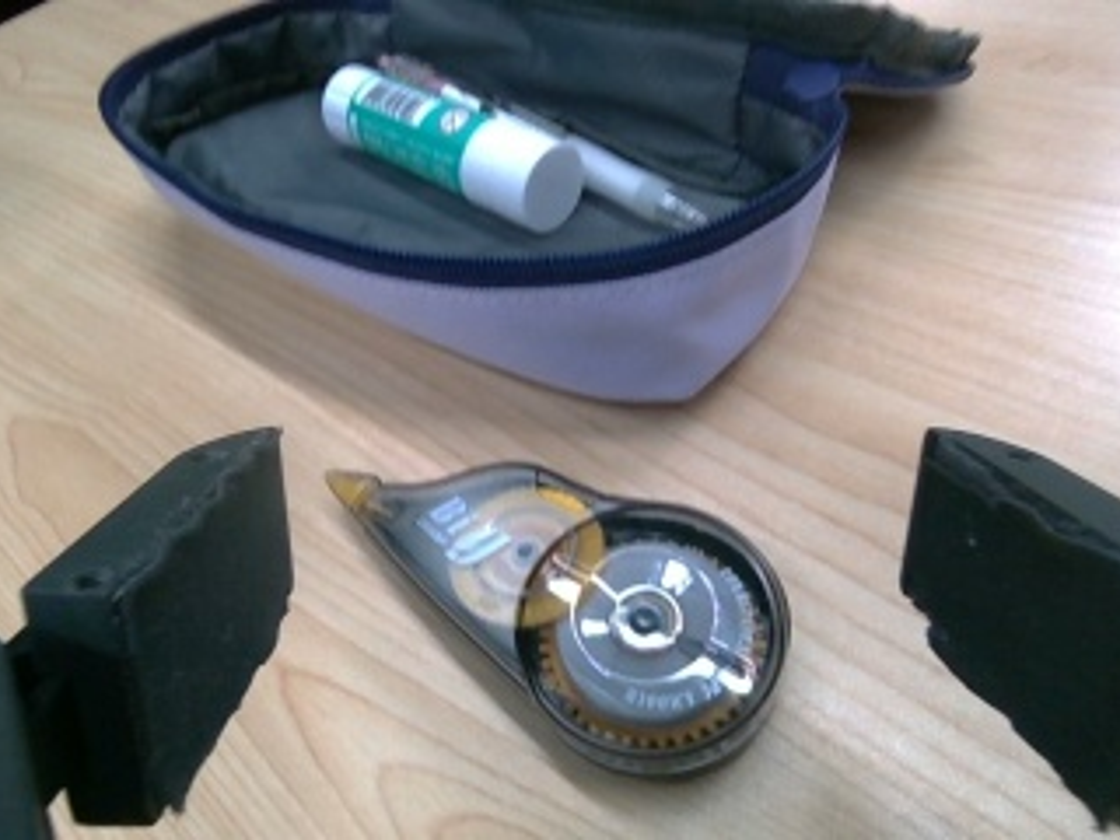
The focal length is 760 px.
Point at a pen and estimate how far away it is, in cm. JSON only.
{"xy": [621, 180], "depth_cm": 21.6}
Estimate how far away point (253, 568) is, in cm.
8.4
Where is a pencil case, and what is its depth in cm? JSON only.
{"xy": [610, 306], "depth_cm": 15.3}
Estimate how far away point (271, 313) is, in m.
0.230
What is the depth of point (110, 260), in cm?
26.3
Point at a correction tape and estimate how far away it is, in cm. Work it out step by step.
Position in the image: (610, 593)
Endpoints: (491, 653), (647, 502)
Size in pixels = √((647 - 491)² + (653 - 502)²) = 217 px
True size ≈ 4.2 cm
Depth = focal length × true size / size in pixels = 760 × 4.2 / 217 = 14.7 cm
